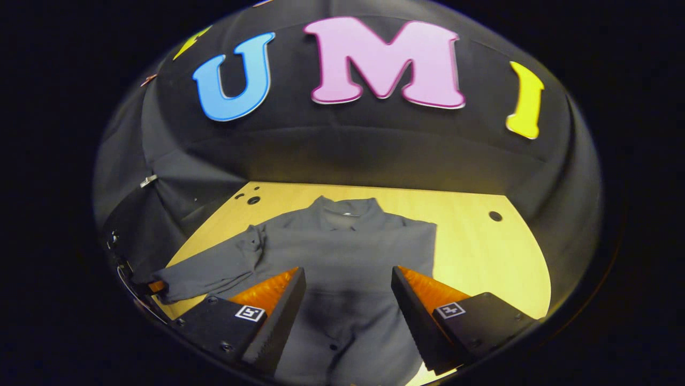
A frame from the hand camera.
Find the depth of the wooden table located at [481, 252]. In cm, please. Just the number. 30.3
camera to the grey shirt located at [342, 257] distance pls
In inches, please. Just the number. 13.6
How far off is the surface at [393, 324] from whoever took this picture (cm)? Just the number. 20.9
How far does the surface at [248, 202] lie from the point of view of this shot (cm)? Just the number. 58.0
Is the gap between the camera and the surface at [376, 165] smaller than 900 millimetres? yep
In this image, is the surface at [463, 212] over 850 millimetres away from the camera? nope
